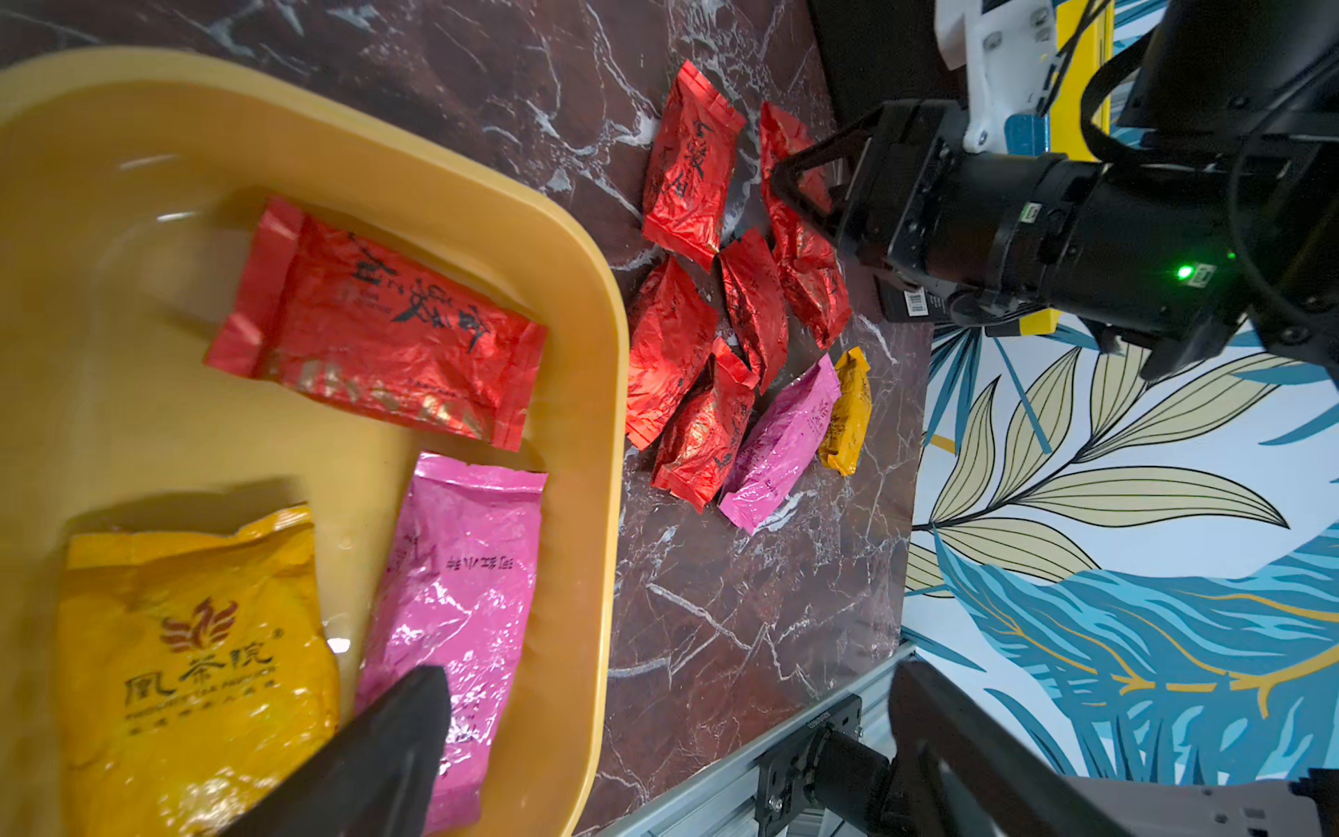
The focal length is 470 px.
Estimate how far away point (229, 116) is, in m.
0.11
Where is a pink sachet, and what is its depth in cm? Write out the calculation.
Location: (457, 582)
Edges: (370, 626), (518, 661)
Size in the image = √((518 − 370)² + (661 − 626)²) = 152 px
Physical size ≈ 5.9 cm
Depth = focal length × physical size ÷ size in the image = 470 × 5.9 ÷ 152 = 18.2 cm
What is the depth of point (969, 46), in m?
0.22
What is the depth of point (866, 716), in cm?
57.7
